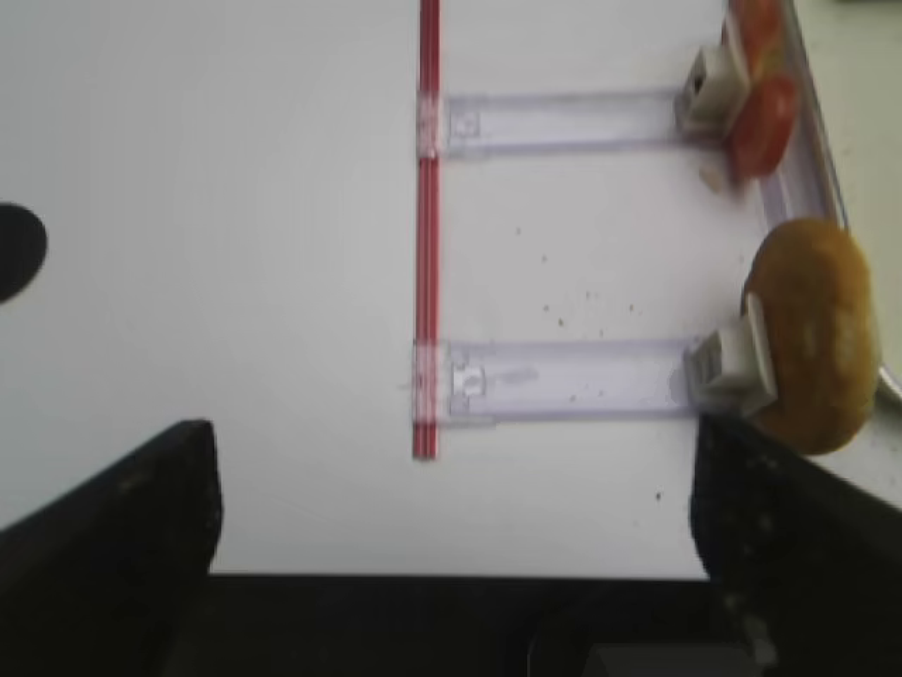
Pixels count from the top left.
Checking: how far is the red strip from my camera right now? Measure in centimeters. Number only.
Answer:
34.6
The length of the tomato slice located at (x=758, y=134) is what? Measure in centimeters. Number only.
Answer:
4.7
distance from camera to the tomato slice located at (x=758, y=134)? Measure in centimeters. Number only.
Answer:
29.7
